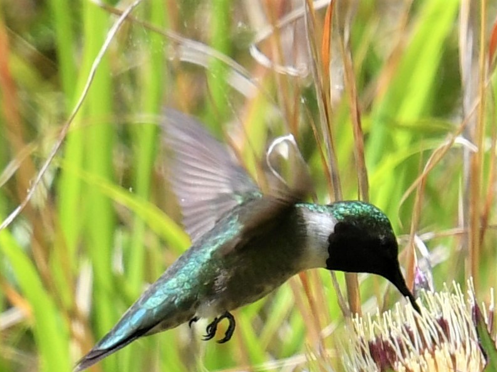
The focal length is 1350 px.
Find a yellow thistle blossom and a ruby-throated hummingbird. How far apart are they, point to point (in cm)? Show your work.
Yellow thistle blossom: pixel (417, 361), depth ≈ 28.6 cm
Ruby-throated hummingbird: pixel (244, 241), depth ≈ 31.4 cm
Gap in the image plane ≈ 4.6 cm
Depth gap = 31.4 − 28.6 = 2.8 cm
Total distance = √(gap in the image plane² + depth gap²) = √(4.6² + 2.8²) = 5.4 cm
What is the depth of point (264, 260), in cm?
32.4
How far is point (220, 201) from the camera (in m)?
0.353
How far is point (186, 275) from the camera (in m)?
0.332
